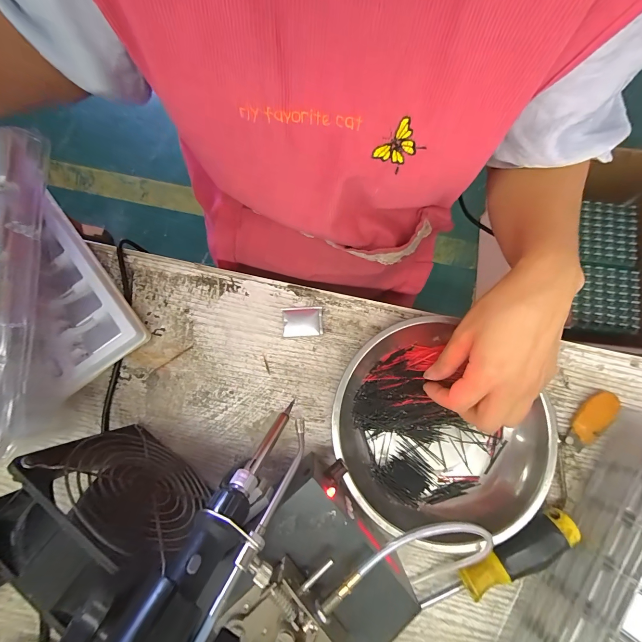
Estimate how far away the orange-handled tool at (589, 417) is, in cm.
28.2
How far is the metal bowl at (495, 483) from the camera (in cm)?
26.7
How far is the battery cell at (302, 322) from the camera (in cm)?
29.8
